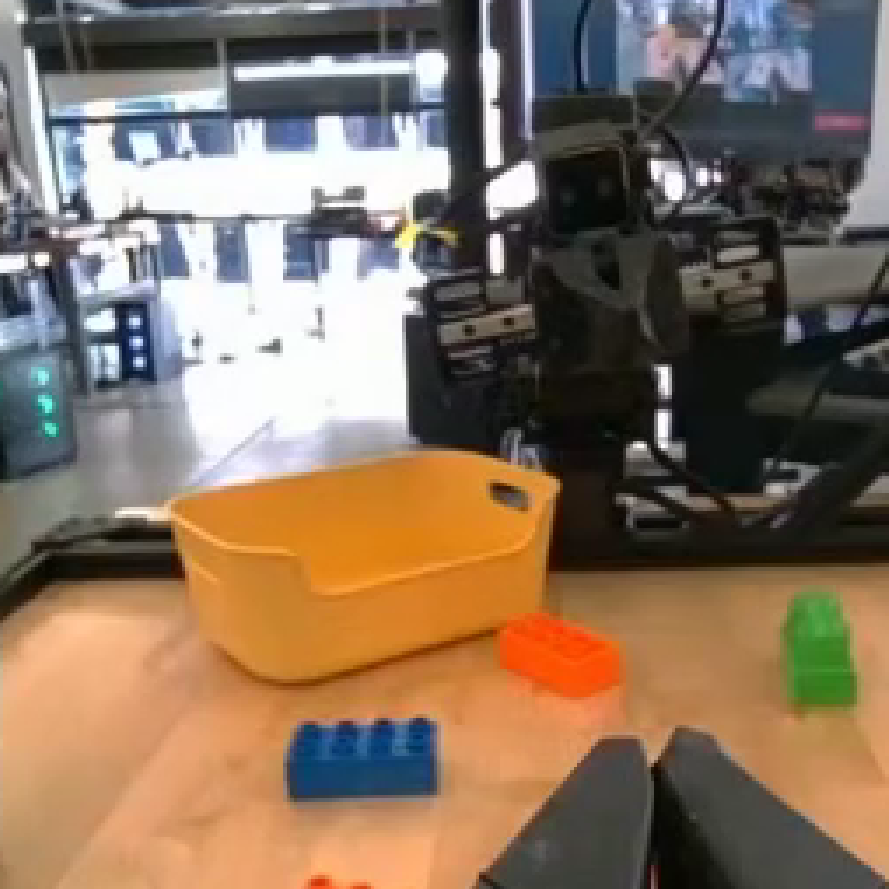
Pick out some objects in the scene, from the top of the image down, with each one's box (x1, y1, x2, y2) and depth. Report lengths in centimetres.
1. yellow plastic bin: [172, 452, 560, 682], 71.6 cm
2. green toy brick: [784, 592, 858, 707], 54.8 cm
3. orange toy brick: [500, 612, 623, 696], 58.3 cm
4. blue toy brick: [287, 718, 441, 802], 47.8 cm

